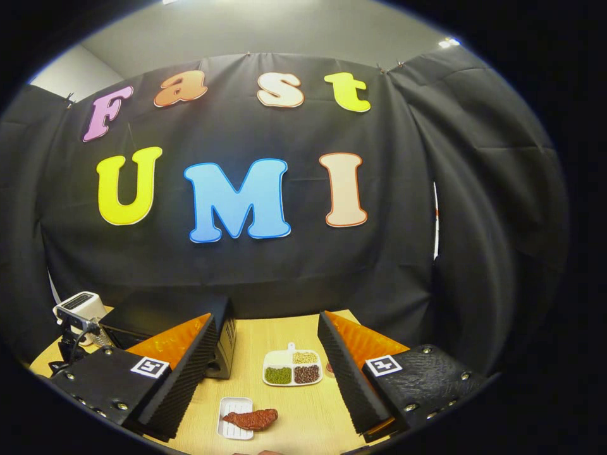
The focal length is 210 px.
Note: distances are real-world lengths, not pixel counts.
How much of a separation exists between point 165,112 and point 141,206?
42.4 cm

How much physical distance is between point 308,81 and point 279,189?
0.578 metres

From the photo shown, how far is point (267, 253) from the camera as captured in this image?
64.8 cm

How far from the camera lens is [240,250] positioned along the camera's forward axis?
24.66 inches

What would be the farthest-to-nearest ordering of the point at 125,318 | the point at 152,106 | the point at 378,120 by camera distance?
the point at 378,120
the point at 152,106
the point at 125,318

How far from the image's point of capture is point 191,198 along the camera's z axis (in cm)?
57.3

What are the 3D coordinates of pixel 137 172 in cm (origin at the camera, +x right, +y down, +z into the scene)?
(-56.3, -23.0, 50.4)

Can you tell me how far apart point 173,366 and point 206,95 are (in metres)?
0.861

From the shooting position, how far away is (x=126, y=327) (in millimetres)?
277

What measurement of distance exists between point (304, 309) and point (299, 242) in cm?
28.7

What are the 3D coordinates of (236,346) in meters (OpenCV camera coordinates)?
(-0.188, 0.420, 0.499)

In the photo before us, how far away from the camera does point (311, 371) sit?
0.393 metres

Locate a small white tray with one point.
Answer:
(232, 426)

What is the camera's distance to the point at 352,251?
2.334 feet

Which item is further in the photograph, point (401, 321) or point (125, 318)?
point (401, 321)

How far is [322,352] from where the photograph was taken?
0.482 metres

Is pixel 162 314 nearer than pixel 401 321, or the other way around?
pixel 162 314

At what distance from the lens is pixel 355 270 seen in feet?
2.363
